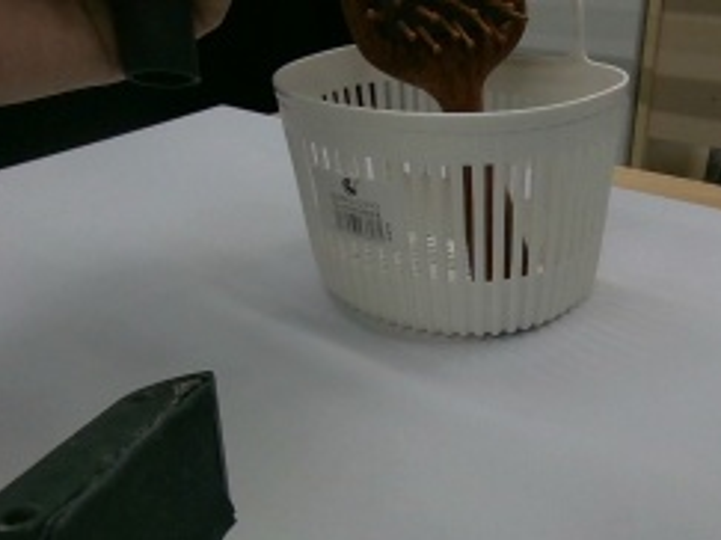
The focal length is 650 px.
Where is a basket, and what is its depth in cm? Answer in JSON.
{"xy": [455, 200], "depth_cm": 25.2}
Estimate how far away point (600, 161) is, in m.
0.271
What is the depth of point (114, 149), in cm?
54.4
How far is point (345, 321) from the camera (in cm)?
31.0
